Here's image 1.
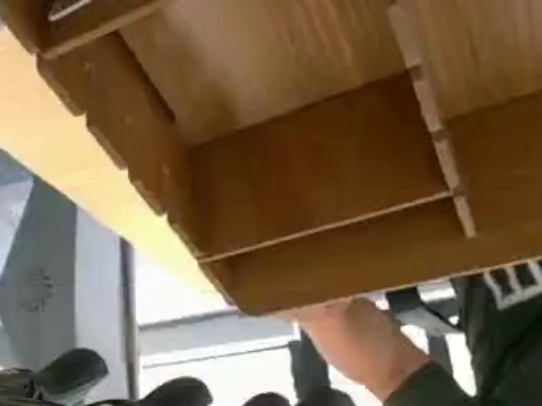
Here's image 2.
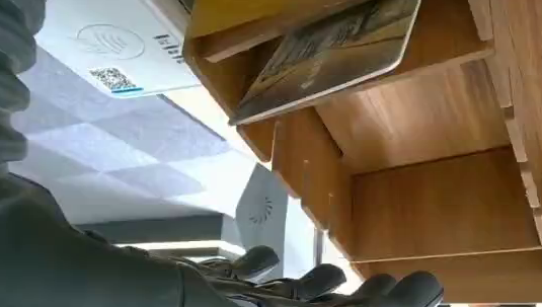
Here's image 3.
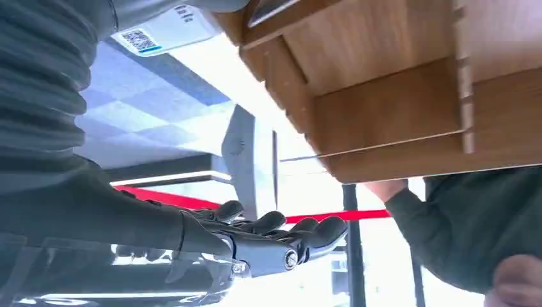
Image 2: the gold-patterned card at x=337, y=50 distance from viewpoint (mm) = 120
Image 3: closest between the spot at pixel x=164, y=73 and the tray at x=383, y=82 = tray at x=383, y=82
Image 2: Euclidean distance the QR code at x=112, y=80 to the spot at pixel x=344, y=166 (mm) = 141
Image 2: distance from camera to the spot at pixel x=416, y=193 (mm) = 220
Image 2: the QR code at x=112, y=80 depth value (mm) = 263
